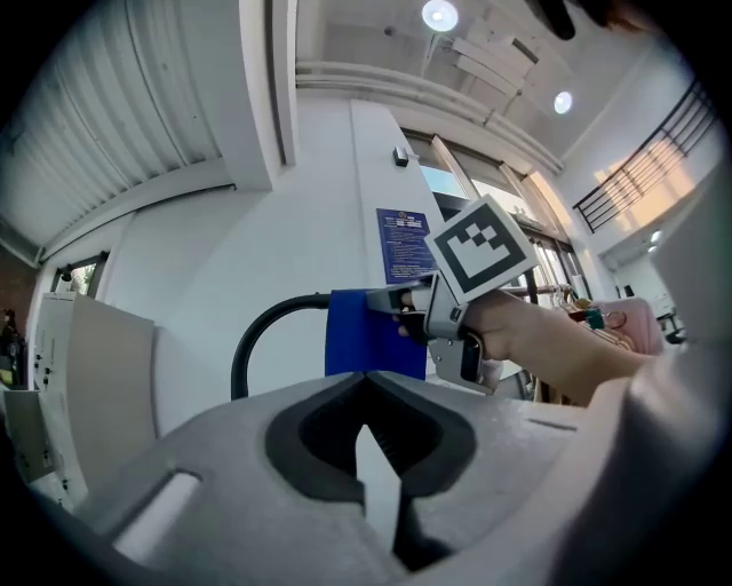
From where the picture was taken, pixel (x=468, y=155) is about 2438 millimeters away.
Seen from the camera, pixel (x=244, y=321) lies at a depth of 619 millimeters.
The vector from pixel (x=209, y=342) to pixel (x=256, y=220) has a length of 632 millimeters.
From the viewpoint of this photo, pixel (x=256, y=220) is 781 millimeters away.
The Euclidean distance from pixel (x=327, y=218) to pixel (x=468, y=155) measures 3389 millimeters.
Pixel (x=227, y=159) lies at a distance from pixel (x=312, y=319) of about 949 millimeters.
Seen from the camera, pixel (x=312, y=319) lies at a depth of 672 millimeters.
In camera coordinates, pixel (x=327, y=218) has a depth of 851 millimeters.
